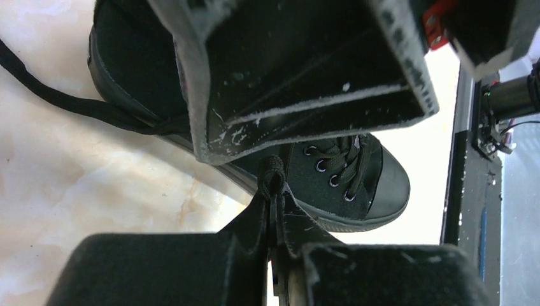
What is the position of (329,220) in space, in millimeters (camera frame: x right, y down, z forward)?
(40, 49, 198)

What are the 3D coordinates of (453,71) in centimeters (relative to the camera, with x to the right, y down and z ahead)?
(28.4, -13.0, 43.1)

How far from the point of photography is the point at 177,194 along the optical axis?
17.1cm

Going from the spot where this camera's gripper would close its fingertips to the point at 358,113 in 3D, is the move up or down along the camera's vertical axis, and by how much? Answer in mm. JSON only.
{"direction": "up", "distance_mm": 31}

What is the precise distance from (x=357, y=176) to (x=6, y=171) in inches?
7.82

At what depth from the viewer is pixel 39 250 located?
0.428ft

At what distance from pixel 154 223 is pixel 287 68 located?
135 millimetres

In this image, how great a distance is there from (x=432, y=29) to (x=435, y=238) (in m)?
0.338

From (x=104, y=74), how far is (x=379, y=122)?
12.9 centimetres

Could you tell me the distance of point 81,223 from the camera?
141mm

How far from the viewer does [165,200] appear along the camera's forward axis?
0.545ft

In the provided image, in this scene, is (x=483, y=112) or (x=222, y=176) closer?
(x=222, y=176)

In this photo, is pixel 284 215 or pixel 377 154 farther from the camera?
pixel 377 154

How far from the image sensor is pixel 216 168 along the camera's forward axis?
18.5 centimetres

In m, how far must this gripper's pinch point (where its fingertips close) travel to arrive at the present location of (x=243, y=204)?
0.053

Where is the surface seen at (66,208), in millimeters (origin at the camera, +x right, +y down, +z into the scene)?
(-106, 28, 139)

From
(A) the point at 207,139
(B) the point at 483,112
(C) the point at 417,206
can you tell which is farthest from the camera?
(B) the point at 483,112

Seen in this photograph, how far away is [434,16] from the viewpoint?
0.200 ft

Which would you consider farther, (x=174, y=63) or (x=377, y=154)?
(x=377, y=154)

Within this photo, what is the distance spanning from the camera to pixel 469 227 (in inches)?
14.96

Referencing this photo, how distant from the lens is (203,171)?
0.182m

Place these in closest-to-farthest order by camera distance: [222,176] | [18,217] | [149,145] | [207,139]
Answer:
[207,139] < [18,217] < [149,145] < [222,176]

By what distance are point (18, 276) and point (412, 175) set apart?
1.126 ft

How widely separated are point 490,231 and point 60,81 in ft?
1.739

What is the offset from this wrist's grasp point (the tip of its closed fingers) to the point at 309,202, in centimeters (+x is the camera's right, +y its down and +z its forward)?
(2.4, 1.4, 3.8)

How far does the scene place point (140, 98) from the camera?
136 mm

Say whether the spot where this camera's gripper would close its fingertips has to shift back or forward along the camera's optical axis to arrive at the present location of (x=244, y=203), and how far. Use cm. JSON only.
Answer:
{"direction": "forward", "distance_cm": 4.6}
